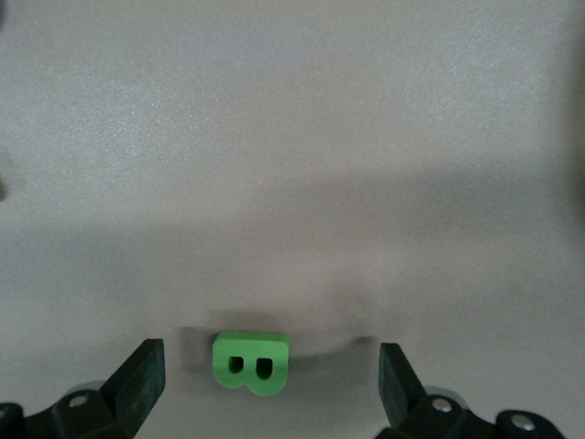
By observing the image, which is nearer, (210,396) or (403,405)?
(403,405)

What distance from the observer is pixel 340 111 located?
0.138 metres

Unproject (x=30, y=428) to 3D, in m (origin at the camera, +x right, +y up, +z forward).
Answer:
(-0.072, -0.057, 0.100)

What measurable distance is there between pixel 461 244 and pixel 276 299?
0.077m

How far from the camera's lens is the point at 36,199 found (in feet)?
0.485

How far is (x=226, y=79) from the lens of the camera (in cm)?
13.8

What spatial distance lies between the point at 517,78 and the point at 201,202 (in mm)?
128

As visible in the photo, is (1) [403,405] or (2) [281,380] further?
(2) [281,380]

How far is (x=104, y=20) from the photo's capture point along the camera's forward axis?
0.450 feet

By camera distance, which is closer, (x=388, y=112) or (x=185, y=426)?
(x=388, y=112)

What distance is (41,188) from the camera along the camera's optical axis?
14.7 cm

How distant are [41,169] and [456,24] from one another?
169 millimetres

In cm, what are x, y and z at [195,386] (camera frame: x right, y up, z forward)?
(-4.2, -7.2, 15.6)

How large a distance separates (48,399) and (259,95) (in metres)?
0.159

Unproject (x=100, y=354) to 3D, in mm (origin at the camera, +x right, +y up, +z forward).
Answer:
(-82, -58, 156)

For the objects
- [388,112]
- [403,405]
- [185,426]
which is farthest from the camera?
[185,426]

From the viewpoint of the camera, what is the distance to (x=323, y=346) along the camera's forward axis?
151 mm

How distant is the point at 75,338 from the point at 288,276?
95mm

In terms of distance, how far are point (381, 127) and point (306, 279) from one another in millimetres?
66

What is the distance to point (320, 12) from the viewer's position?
0.437ft

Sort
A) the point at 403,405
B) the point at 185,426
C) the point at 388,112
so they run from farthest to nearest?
the point at 185,426 > the point at 388,112 > the point at 403,405

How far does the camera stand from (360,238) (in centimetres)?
14.4

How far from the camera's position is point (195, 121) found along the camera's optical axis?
14.1 centimetres
